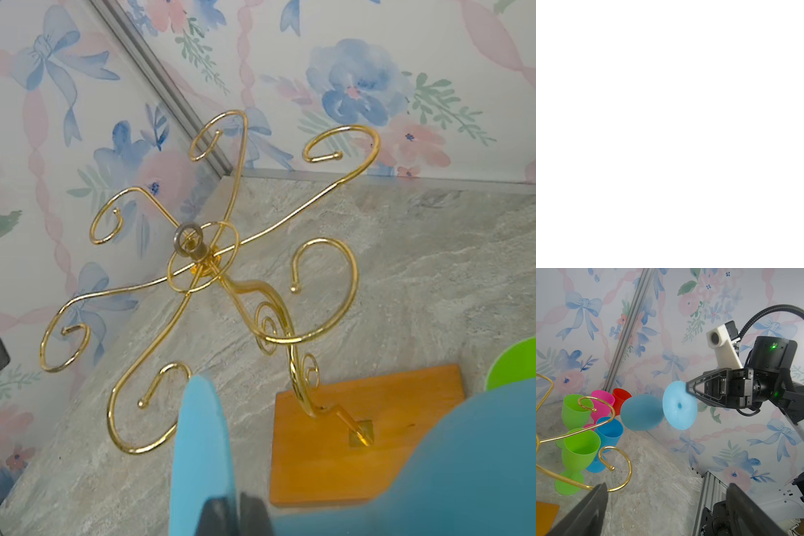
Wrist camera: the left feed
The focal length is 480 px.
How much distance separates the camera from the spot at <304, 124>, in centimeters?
79.7 centimeters.
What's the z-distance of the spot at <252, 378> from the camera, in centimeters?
66.0 centimeters.
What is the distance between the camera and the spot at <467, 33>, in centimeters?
53.3 centimeters.
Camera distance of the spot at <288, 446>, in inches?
21.8 inches.
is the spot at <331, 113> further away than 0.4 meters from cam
Yep.
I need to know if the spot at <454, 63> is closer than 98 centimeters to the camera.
Yep.
